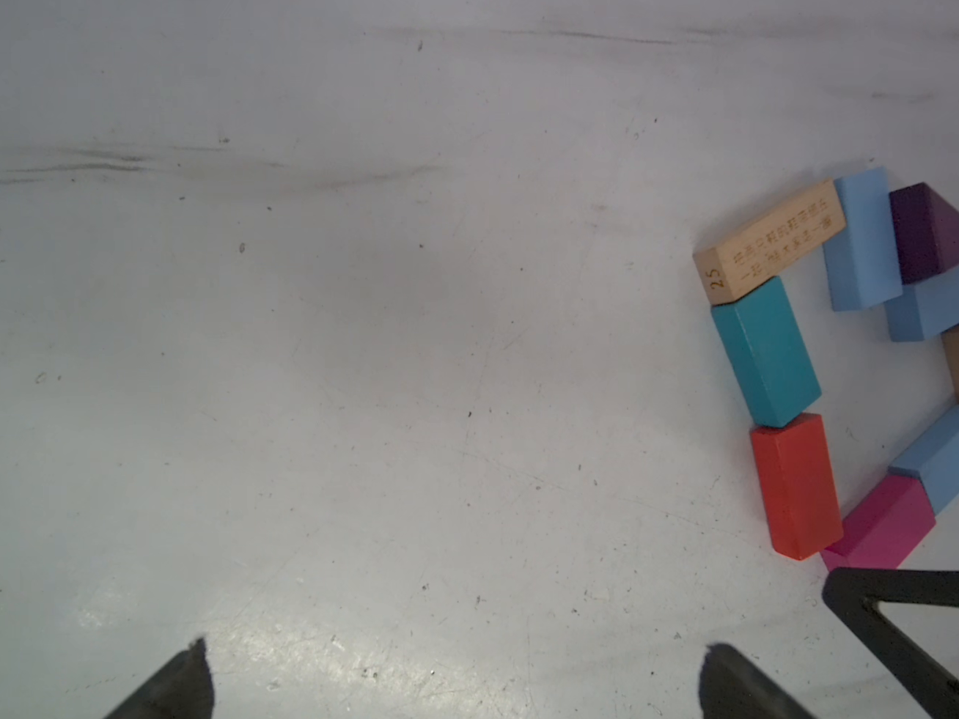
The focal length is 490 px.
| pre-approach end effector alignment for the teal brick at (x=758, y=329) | Right by 14.5 cm; up by 0.9 cm. |
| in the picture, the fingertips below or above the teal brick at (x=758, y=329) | Below. |
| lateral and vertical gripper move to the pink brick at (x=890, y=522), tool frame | Right by 22.8 cm; down by 8.0 cm. |
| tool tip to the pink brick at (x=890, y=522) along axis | 12.8 cm. |
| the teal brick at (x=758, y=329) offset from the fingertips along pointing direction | 14.4 cm. |
